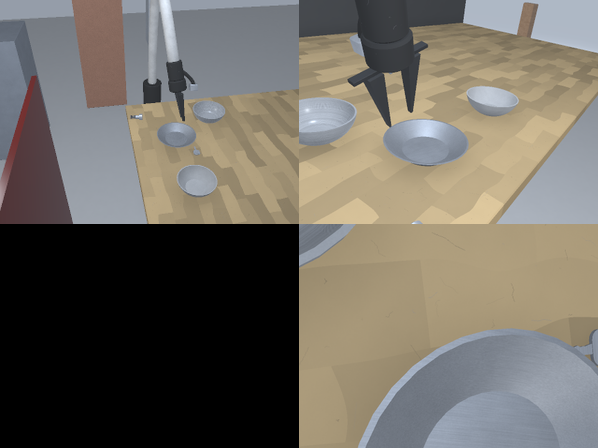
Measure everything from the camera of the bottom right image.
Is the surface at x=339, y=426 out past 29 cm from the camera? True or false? False.
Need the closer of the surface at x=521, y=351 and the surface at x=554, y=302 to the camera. The surface at x=521, y=351.
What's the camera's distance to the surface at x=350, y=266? Around 16.4 cm.
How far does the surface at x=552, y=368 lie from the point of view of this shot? Around 17.5 cm.
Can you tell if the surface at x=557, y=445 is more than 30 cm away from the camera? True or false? False.
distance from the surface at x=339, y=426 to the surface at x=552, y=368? Around 11.0 cm.
